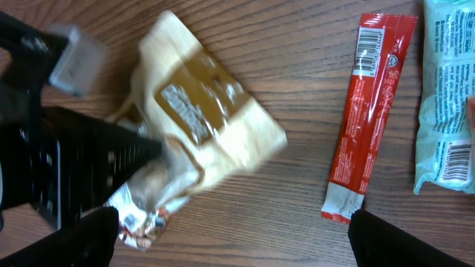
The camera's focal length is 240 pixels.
Prompt: Suppose the pale blue crinkled packet at pixel (x=446, y=96) gets towed away from the flat red stick packet at pixel (x=367, y=111). Which side of the pale blue crinkled packet at pixel (x=446, y=96) is at the front, left or right?
Response: right

Prompt: Would a small leftward shift of the gripper, as seen by the wrist camera, take it toward or away from the flat red stick packet at pixel (x=367, y=111)?
Response: away from

Prompt: If the camera image were mistakenly flipped horizontally, would the pale blue crinkled packet at pixel (x=446, y=96) appear to the right or left of the gripper?
Response: left

